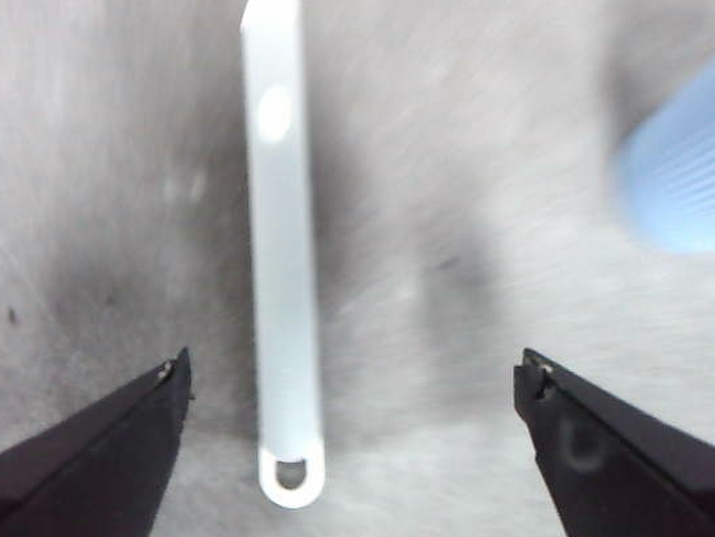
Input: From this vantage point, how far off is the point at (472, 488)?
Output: 8.2 inches
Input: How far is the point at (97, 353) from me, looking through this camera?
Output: 7.6 inches
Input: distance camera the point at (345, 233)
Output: 8.6 inches
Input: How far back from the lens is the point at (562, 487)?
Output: 4.4 inches
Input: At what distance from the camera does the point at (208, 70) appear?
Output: 8.8 inches
